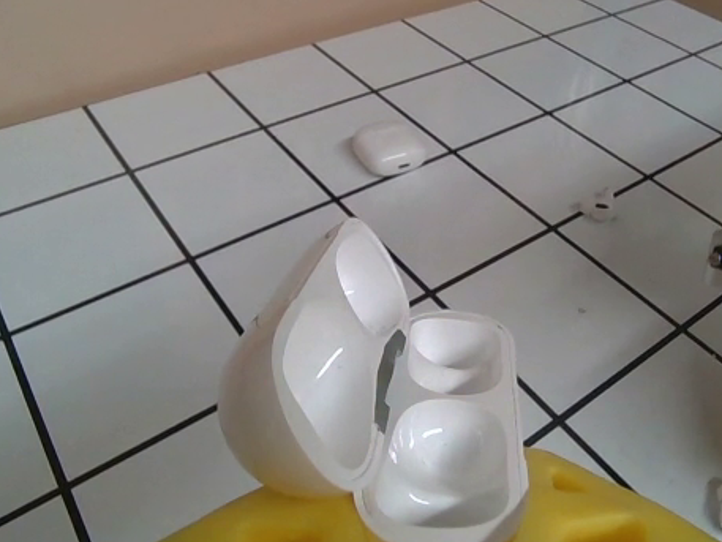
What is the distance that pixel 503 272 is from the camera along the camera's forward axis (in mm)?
365

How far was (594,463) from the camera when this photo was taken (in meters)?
0.279

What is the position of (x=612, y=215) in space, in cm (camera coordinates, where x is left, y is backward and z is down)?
(-16.5, -39.8, -3.6)

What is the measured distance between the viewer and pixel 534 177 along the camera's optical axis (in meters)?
0.430

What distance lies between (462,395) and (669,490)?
0.781ft

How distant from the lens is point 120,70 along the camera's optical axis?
1.628ft

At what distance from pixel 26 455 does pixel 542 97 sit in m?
0.433

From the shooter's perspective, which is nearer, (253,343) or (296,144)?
(253,343)

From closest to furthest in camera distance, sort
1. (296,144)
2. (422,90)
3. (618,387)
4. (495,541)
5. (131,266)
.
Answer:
(495,541) < (618,387) < (131,266) < (296,144) < (422,90)

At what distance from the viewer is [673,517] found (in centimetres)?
6.7

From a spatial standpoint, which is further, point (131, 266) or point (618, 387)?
point (131, 266)

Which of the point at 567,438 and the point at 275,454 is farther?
the point at 567,438

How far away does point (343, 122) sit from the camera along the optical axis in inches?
18.72

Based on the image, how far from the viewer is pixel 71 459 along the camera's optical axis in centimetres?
28.6

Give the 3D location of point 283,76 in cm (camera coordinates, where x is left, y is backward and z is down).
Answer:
(6.3, -52.1, -16.1)

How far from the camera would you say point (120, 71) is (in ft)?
1.631

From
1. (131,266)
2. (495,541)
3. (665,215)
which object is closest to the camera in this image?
(495,541)

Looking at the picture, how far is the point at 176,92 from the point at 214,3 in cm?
7.8

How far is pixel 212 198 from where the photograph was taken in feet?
1.349

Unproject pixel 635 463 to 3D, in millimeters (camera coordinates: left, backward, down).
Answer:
(-127, -278, 89)

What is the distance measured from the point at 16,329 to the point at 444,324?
297 millimetres

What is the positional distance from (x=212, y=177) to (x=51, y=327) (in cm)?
14.3

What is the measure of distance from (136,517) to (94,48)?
1.165 feet
